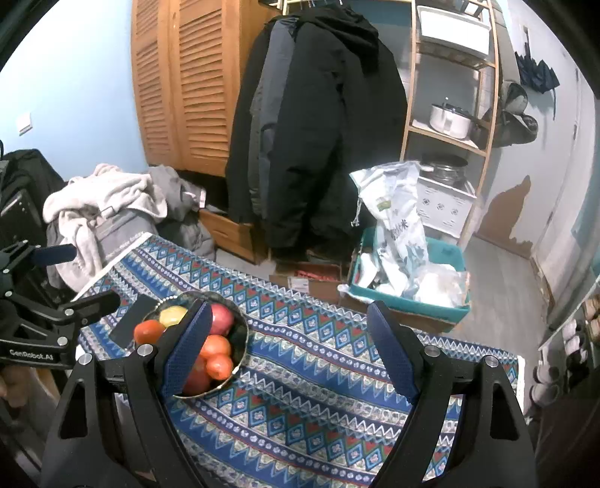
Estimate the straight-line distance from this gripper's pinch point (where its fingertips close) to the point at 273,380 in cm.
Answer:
29.1

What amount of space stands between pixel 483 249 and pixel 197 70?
1877 mm

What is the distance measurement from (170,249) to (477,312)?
1329 millimetres

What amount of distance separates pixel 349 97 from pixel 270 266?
31.64 inches

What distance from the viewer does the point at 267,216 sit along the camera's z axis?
67.2 cm

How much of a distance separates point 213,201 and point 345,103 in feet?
2.702

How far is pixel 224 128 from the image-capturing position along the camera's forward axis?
28.59 inches

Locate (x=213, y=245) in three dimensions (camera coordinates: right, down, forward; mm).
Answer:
(-385, 12, 1117)

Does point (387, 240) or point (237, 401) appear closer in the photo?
point (237, 401)

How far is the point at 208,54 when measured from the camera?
0.562m

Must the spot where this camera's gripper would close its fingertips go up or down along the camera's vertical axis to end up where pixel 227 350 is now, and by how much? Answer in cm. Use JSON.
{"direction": "down", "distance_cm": 15.3}

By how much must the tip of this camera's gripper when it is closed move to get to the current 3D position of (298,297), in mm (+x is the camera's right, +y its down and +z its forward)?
(17, 81, 362)

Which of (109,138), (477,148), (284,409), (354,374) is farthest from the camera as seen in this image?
(109,138)

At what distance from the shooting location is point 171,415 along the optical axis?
0.279m

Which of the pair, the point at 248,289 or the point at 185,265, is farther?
the point at 185,265

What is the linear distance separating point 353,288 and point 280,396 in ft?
1.063

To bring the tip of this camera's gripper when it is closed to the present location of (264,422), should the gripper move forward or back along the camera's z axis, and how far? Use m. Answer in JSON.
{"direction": "forward", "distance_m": 0.156}

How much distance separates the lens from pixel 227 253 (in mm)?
1147

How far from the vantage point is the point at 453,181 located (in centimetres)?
66.0

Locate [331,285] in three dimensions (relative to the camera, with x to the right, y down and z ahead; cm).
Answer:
(14.9, 15.3, 81.5)

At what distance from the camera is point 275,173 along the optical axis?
585mm

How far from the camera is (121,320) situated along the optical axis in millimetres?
429

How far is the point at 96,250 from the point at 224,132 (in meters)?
0.579

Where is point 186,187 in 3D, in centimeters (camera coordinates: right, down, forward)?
(-50.4, -27.2, 102.7)

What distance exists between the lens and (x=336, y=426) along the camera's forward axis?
0.957 ft

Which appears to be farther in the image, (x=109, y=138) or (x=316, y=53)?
(x=109, y=138)

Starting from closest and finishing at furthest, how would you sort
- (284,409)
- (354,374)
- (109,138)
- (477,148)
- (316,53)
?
(284,409) < (354,374) < (316,53) < (477,148) < (109,138)
